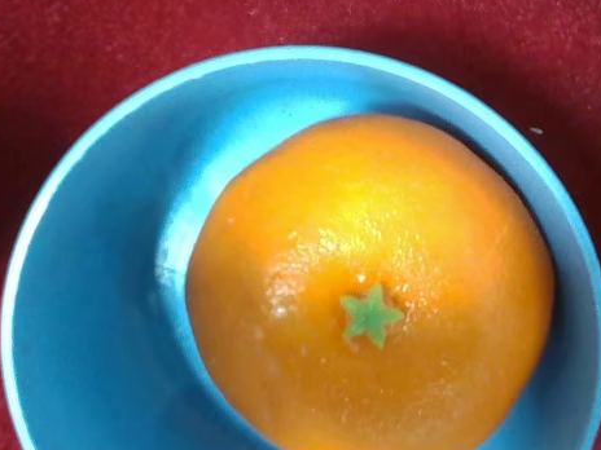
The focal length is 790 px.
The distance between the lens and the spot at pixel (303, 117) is 18 cm.
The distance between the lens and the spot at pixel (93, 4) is 19 cm.
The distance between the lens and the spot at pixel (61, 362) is 16 cm.
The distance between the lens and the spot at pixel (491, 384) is 15 cm.
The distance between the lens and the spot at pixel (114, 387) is 18 cm.
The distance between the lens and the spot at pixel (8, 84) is 20 cm.
